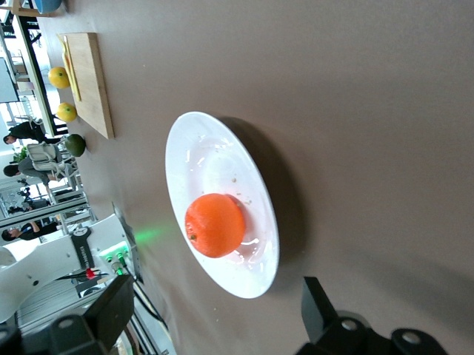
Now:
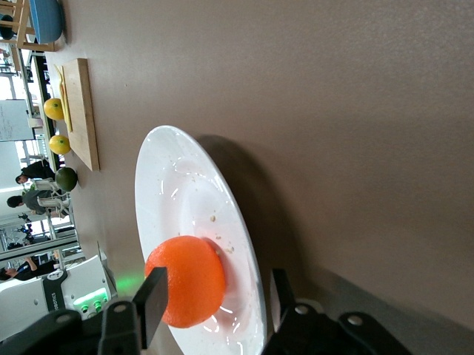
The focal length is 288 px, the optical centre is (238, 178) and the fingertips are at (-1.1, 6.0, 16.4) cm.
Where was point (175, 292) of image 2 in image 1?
[211, 233]
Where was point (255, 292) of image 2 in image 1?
[271, 231]
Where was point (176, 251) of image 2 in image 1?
[209, 205]
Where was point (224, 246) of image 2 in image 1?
[243, 200]
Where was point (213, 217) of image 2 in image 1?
[234, 179]
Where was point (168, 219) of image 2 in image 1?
[194, 181]
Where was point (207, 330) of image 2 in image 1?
[230, 261]
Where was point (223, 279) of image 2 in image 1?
[243, 223]
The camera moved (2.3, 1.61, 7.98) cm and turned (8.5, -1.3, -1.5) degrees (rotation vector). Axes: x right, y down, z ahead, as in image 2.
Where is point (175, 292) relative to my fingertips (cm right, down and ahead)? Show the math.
In image 1: (211, 233)
Lens distortion: small
With the camera's turn undone = (211, 233) rotated by (-8.5, 1.3, 1.5) degrees = (215, 278)
Shift in x = 215 - 175 = 40 px
Pixels from centre = 215 - 238 = -23 px
Depth = (focal length · move right - pixels from centre · move ahead) / shift = (288 · 2.3 - (-23) · 7.98) / 40 = (662.4 - (-183.54)) / 40 = 845.94 / 40 = 21.1 cm
Right of the camera = (x - centre x) · depth / focal length = (175 - 238) · 21.1 / 288 = -4.6 cm
Down from the camera = (y - centre y) · depth / focal length = (292 - 178) · 21.1 / 288 = 8.4 cm
Offset = (right, down, depth) - fingertips = (-4.6, 8.4, 21.1) - (-1.1, 6.0, 16.4) = (-3.5, 2.4, 4.7) cm
Between the fingers? no
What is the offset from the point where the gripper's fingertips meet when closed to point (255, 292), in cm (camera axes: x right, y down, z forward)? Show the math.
In image 1: (271, 231)
Lens distortion: small
With the camera's turn undone = (271, 231) rotated by (-8.5, 1.3, 1.5) degrees = (277, 278)
Shift in x = 277 - 255 = 22 px
Pixels from centre = 277 - 238 = 39 px
Depth = (focal length · move right - pixels from centre · move ahead) / shift = (288 · 2.3 - 39 · 7.98) / 22 = (662.4 - 311.22) / 22 = 351.18 / 22 = 16.0 cm
Right of the camera = (x - centre x) · depth / focal length = (255 - 238) · 16.0 / 288 = 0.9 cm
Down from the camera = (y - centre y) · depth / focal length = (292 - 178) · 16.0 / 288 = 6.3 cm
Offset = (right, down, depth) - fingertips = (0.9, 6.3, 16.0) - (-1.1, 6.0, 16.4) = (2.0, 0.3, -0.4) cm
Between the fingers? yes
